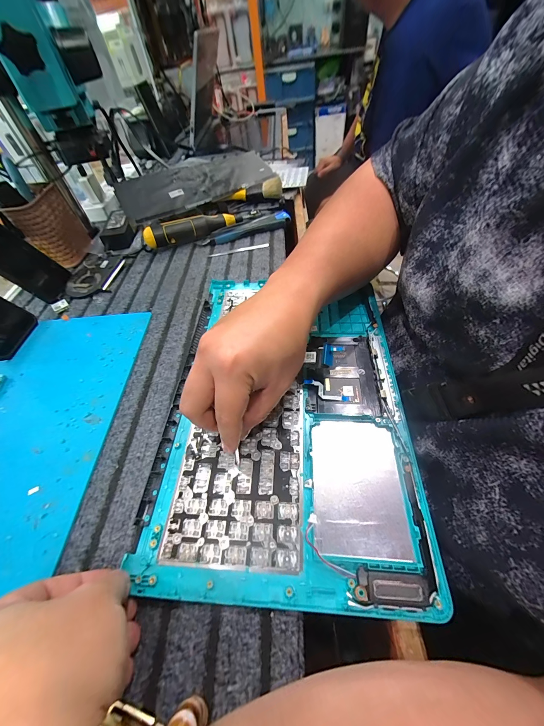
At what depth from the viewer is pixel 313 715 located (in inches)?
4.48

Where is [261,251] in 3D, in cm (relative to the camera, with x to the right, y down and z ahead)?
(-1.8, -18.9, 47.1)

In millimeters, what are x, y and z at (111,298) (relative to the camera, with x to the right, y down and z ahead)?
(-249, -100, 431)

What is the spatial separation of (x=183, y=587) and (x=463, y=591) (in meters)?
0.240

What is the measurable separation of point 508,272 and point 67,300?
54.8cm

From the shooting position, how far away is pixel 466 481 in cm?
20.9

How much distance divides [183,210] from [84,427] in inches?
17.78

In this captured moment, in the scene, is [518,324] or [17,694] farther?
[518,324]

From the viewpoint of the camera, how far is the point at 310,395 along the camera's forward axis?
11.28 inches

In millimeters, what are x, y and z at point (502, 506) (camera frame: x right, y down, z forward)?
(148, 92, 178)

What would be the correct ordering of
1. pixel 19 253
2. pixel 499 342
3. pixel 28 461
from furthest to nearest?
pixel 19 253 → pixel 28 461 → pixel 499 342

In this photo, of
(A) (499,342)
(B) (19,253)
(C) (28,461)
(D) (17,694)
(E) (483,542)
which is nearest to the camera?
(D) (17,694)

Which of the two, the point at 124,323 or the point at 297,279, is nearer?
the point at 297,279

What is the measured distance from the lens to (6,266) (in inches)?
15.92

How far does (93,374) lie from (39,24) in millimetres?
466

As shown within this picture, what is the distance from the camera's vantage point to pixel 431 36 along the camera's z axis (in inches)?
27.95

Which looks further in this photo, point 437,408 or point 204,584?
point 437,408

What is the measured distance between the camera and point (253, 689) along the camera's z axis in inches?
6.65

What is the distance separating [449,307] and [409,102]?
37.12 inches

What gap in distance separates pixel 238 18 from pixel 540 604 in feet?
6.756

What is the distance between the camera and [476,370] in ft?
0.736

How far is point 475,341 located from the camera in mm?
228

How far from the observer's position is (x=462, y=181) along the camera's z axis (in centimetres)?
23.2
